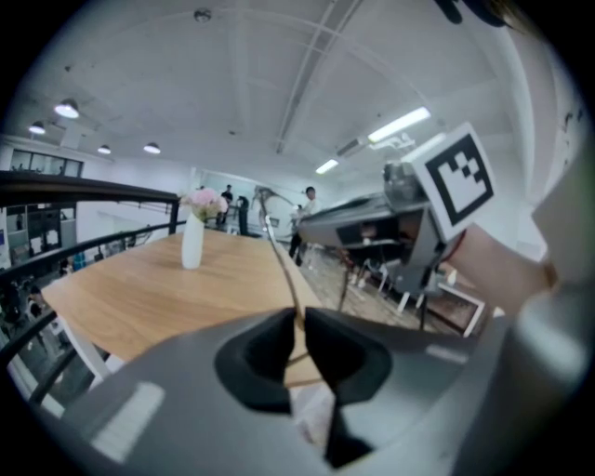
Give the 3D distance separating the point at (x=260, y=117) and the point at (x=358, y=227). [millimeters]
It's about 4354 millimeters.
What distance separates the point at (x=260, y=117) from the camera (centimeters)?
294.0 centimeters from the camera.
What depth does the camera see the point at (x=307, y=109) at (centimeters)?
230.1 centimeters, roughly.
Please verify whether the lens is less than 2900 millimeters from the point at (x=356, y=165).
No.
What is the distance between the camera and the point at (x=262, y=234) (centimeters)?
233.0 centimeters, roughly.
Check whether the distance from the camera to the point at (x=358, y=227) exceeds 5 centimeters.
Yes.
